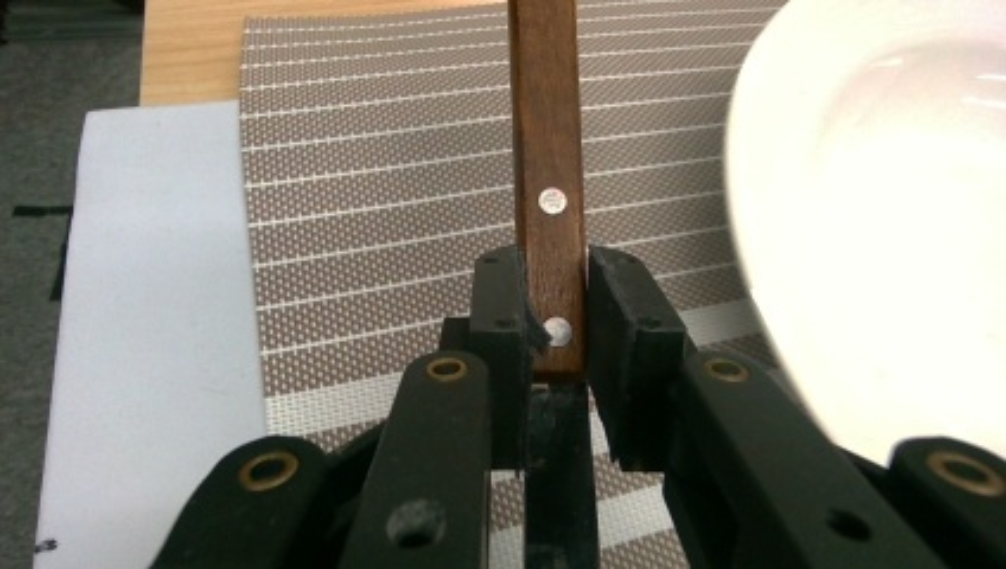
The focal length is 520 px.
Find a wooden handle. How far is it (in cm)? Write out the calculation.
Location: (539, 243)
Endpoints: (517, 191), (583, 189)
Span in the image = √((583 - 517)² + (191 - 189)²) = 66 px
Actual span ≈ 1.4 cm
Distance from the camera = focal length · actual span / span in the image = 520 · 1.4 / 66 = 11.0 cm
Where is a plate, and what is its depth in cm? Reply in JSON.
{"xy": [867, 126], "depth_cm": 17.2}
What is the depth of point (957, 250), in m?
0.17
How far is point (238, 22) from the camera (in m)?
0.20
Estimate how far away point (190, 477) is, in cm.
12.8
